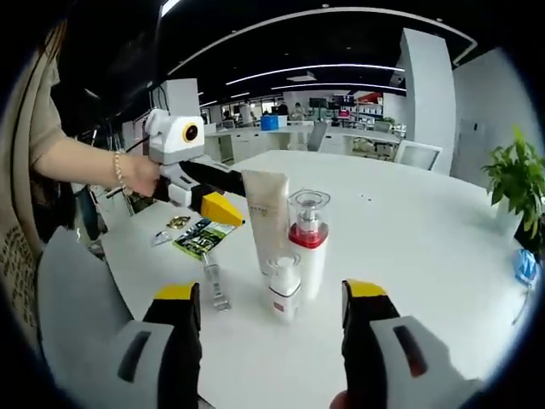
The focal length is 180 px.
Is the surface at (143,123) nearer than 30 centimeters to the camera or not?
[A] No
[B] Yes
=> A
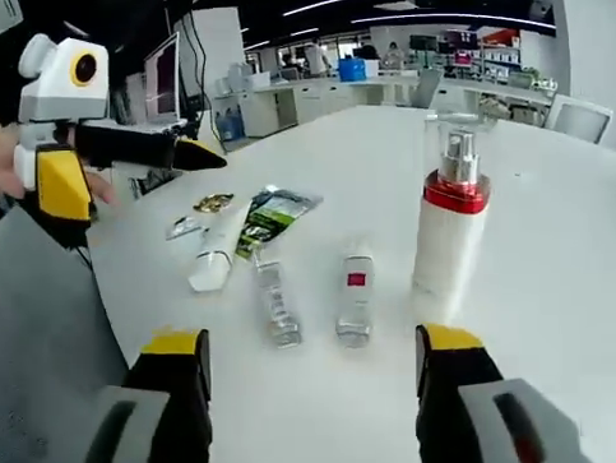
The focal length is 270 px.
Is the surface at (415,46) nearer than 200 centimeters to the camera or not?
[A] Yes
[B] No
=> B
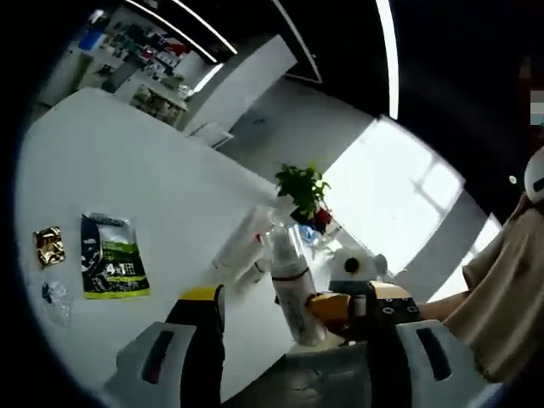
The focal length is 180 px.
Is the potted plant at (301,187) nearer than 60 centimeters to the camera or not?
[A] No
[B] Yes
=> A
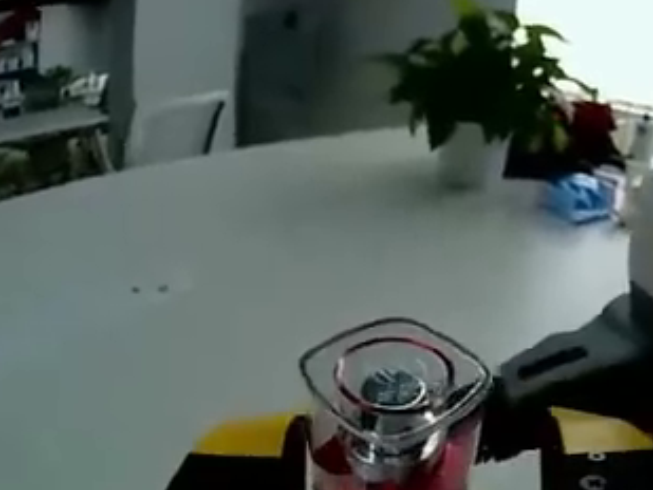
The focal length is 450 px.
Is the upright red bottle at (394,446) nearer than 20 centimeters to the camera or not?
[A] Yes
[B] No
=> A
